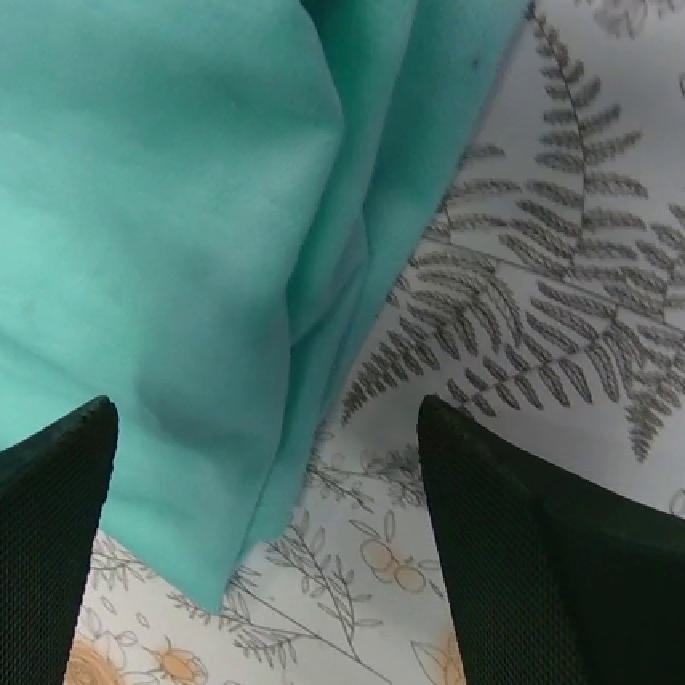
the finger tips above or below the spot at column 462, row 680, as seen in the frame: above
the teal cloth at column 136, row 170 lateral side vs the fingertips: left
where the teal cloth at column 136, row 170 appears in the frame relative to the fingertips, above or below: above
